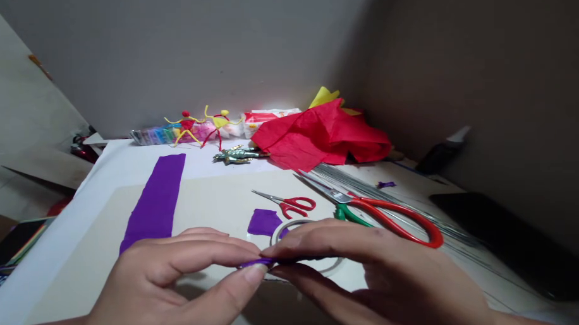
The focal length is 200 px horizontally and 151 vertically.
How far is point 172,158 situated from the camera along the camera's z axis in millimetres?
423

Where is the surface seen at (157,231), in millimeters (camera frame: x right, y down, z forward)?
(-187, 132, 243)

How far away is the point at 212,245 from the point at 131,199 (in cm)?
28.8

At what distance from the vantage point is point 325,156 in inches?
18.21

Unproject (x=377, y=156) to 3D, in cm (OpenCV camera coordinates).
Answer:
(15.5, -1.5, 42.1)

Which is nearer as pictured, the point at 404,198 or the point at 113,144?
the point at 404,198

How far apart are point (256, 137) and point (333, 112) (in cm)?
17.8

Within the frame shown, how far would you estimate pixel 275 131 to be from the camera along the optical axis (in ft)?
1.540

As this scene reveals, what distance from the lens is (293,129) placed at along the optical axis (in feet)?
1.553

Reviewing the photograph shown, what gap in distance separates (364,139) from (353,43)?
33.7cm

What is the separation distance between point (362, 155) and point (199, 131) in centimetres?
39.5

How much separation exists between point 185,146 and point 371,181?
43.7 centimetres

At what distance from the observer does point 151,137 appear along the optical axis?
0.468m

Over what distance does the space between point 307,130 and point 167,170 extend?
1.099ft

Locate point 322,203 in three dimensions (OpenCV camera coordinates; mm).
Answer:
(61, 108, 418)

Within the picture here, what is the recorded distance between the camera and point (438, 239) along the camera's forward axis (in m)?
0.295

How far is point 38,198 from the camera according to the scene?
854 millimetres

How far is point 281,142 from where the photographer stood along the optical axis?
0.464 metres

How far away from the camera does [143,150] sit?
455 millimetres
